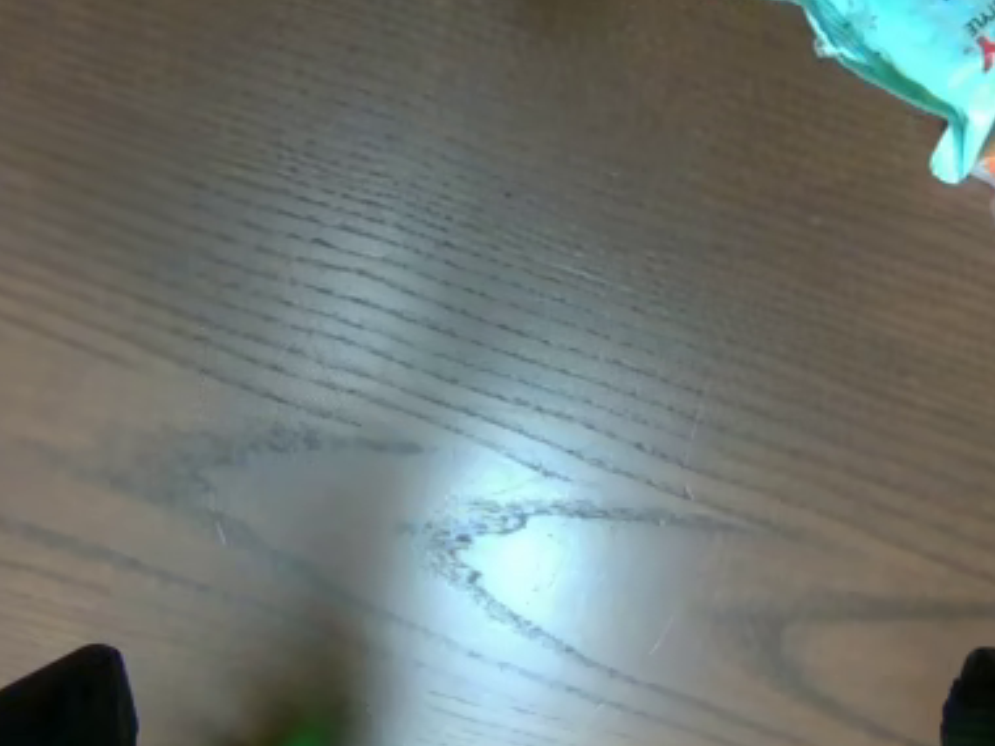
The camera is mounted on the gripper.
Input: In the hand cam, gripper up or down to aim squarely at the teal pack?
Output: up
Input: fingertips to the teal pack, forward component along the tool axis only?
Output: 11.9 cm
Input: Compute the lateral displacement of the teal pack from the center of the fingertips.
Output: right by 8.3 cm
